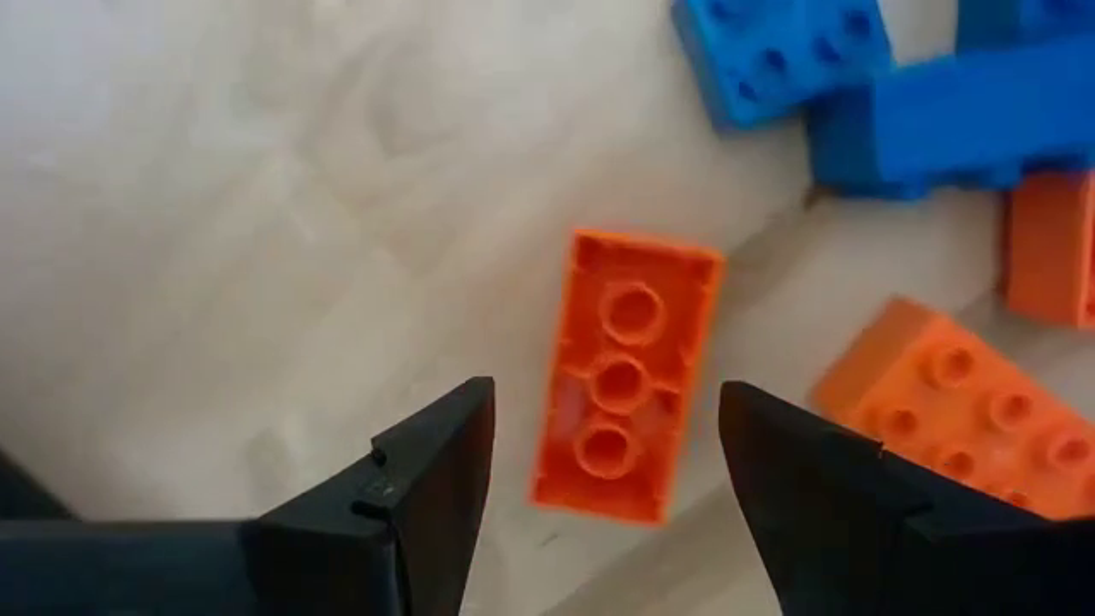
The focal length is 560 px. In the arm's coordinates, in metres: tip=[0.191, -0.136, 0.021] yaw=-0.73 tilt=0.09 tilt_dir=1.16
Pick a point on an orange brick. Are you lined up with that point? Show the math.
Orange brick: pixel (625, 372)
Where the gripper would land: (600, 393)
Error right in the image ≈ 0.004 m
Error up in the image ≈ 0.004 m
Image right, in the arm's axes = (cos(yaw), sin(yaw)) = (cos(-0.73), sin(-0.73)) = (0.745, -0.667)
Image up, in the arm's axes = (-sin(yaw), cos(yaw)) = (0.667, 0.745)
Move = error right · image right + error up · image up = 0.004 · (0.745, -0.667) + 0.004 · (0.667, 0.745) = (0.006, 0.000) m
New position = tip + move = (0.191, -0.136) + (0.006, 0.000) = (0.197, -0.136) m
Distance to move = √(0.006² + 0.000²) = 0.006 m
Lined up (within 0.02 m)? 0.006 < 0.02, so yes
